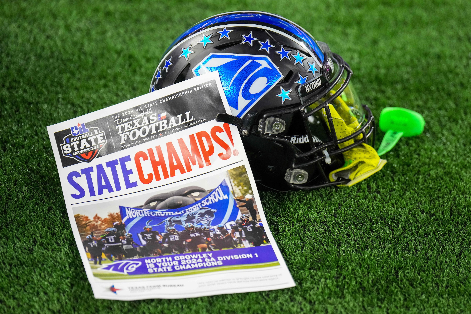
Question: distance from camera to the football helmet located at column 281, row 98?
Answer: Approximately 56.8 centimetres.

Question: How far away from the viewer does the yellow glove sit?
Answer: Approximately 64.6 centimetres.

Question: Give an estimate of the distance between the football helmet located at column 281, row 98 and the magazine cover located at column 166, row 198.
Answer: Approximately 17.7 centimetres.

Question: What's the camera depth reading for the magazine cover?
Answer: Approximately 59.5 centimetres.

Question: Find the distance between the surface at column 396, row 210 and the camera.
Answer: Approximately 63.1 centimetres.

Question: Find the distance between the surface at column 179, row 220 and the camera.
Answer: Approximately 59.6 centimetres.

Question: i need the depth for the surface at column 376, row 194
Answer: Approximately 65.0 centimetres.

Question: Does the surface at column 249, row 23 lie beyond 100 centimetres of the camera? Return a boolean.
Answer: False

